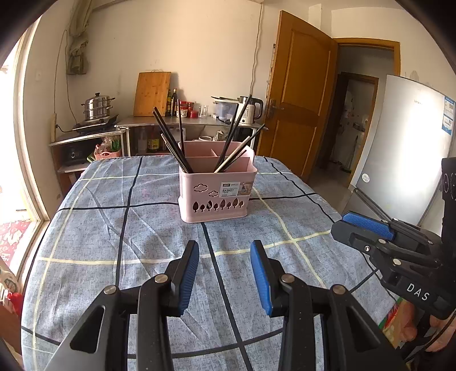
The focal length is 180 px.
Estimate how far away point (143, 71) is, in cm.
117.0
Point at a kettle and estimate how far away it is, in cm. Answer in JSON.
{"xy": [249, 116], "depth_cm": 128.2}
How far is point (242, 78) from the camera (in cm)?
146.9
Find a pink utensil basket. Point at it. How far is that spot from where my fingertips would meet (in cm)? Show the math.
Where the fingertips would meet: pixel (225, 245), depth ≈ 13.1 cm
Pink utensil basket: pixel (209, 196), depth ≈ 33.9 cm
Forward = object depth − fingertip depth = 33.9 − 13.1 = 20.8 cm
Right of the fingertips ≈ -3.1 cm
Down from the fingertips ≈ -4.1 cm
Distance = √(forward² + right² + down²) = √(20.8² + (-3.1)² + (-4.1)²) = 21.4 cm
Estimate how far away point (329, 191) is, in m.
2.266
